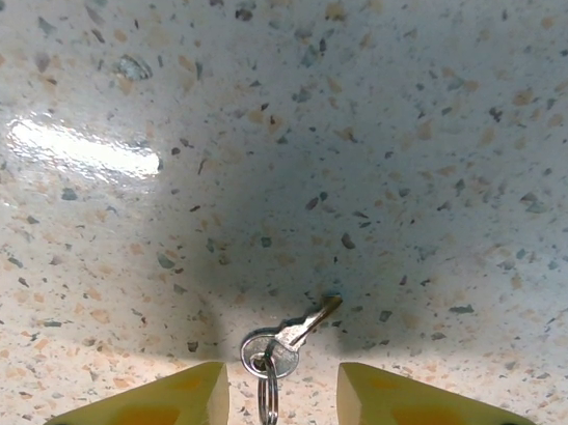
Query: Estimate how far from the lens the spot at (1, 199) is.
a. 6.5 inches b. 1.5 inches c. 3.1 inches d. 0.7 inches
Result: c. 3.1 inches
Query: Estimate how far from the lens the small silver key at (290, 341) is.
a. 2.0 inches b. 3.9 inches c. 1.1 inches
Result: b. 3.9 inches
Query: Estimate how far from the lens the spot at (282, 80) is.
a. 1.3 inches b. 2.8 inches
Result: b. 2.8 inches
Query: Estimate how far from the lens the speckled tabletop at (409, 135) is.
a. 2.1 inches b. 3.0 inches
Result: b. 3.0 inches
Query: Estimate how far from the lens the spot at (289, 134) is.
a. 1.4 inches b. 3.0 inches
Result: b. 3.0 inches
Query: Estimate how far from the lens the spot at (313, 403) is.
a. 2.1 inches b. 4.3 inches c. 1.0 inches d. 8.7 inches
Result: b. 4.3 inches
